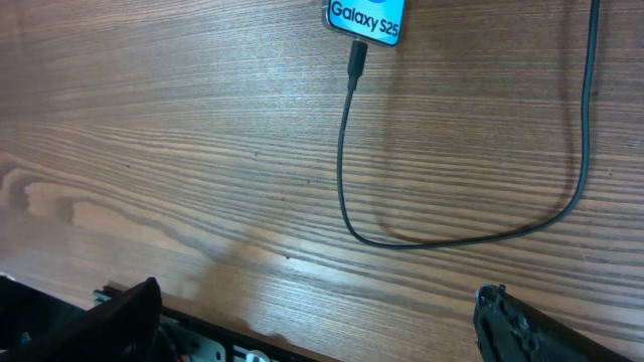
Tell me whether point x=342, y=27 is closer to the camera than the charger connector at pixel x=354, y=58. Yes
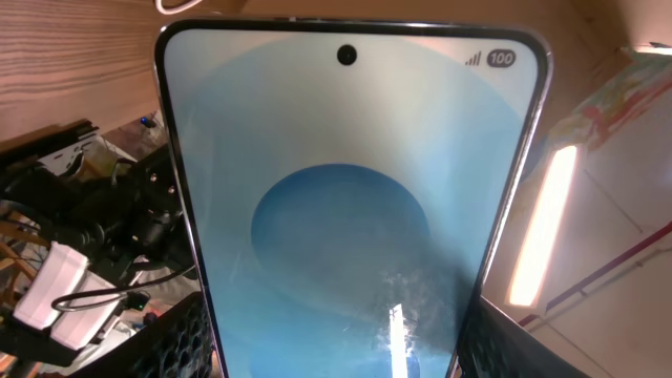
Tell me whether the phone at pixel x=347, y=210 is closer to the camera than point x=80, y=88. Yes
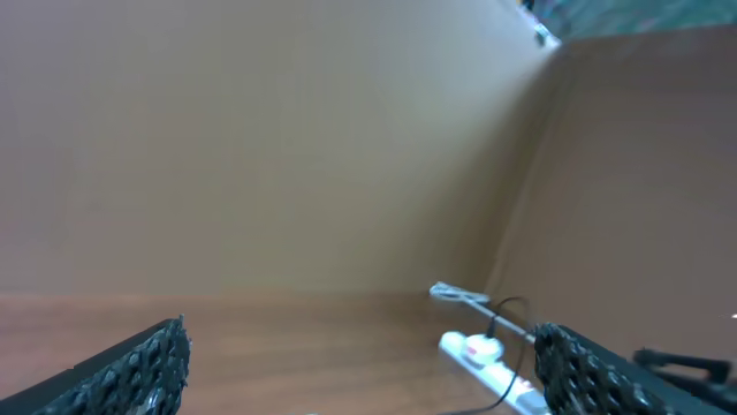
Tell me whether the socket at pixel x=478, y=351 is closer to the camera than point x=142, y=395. No
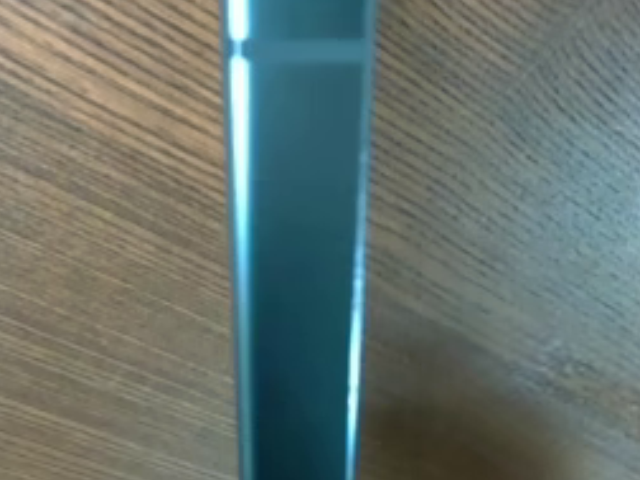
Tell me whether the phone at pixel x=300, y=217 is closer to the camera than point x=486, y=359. Yes
